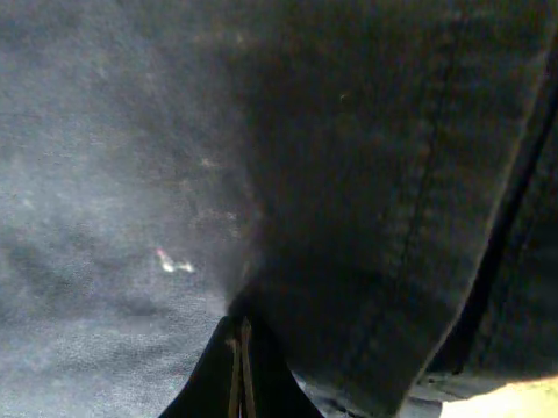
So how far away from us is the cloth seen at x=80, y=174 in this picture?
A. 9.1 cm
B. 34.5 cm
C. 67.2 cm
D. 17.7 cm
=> A
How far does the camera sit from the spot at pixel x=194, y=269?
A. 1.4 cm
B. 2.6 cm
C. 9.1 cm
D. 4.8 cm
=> C
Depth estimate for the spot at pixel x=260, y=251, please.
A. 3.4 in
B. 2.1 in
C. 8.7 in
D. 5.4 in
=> A
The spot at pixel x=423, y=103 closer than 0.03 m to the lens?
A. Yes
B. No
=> B
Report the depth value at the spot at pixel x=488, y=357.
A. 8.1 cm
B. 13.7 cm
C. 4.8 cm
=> A
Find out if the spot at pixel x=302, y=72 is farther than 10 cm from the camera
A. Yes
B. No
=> B
